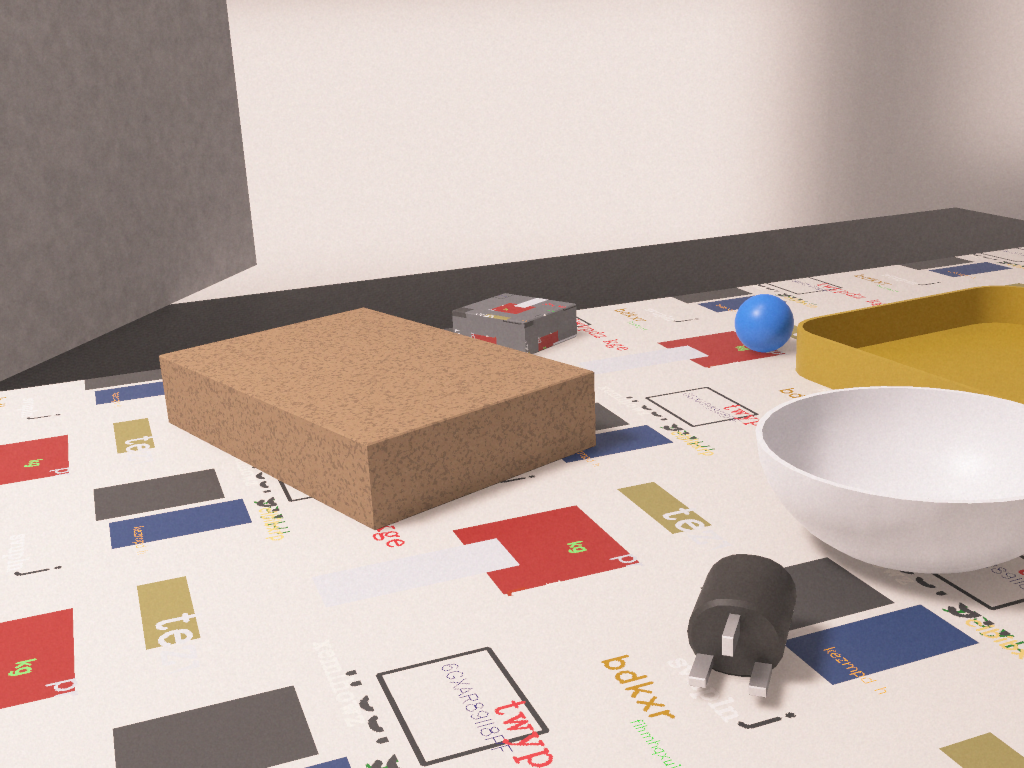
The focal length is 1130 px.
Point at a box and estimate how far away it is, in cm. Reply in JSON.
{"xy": [517, 322], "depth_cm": 84.3}
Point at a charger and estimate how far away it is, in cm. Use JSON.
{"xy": [741, 620], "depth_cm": 42.2}
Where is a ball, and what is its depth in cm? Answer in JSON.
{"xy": [764, 323], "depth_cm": 80.8}
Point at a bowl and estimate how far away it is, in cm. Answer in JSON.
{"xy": [904, 462], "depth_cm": 57.8}
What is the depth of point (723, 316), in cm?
93.4
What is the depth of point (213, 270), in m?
5.436
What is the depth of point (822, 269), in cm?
517.8
